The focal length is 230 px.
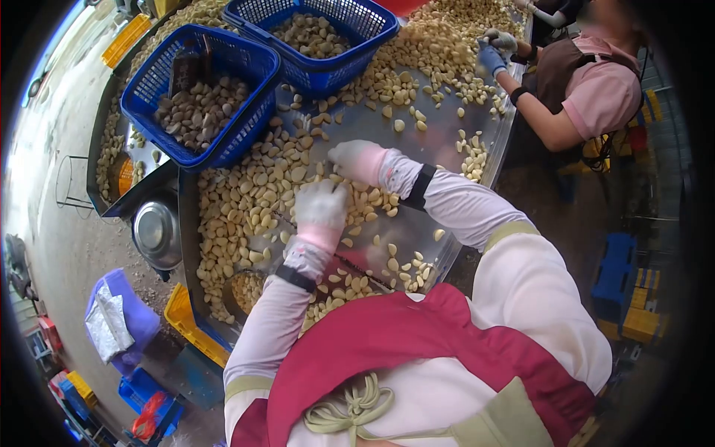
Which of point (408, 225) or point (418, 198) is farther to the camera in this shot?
point (408, 225)

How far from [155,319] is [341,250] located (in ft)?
4.366

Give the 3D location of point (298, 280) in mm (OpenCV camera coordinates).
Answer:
(-79, 88, 330)

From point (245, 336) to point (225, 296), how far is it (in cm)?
27.0

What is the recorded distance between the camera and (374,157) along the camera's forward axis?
36.6 centimetres

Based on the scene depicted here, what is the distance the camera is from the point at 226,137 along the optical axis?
272mm

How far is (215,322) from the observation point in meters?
0.418

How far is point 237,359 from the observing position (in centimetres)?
24.0

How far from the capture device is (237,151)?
368mm

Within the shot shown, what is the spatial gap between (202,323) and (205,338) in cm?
32.3

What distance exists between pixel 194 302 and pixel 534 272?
0.586m

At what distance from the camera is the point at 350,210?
0.454 meters

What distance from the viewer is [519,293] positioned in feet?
0.618

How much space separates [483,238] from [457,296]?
121 millimetres

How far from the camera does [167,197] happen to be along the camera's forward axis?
1.346 ft

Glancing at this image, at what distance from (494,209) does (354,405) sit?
11.43 inches

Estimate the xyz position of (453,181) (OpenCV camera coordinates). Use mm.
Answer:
(156, -60, 316)

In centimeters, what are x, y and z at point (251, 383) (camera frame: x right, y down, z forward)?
(-12.6, 20.6, 21.5)

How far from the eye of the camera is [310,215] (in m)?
0.364
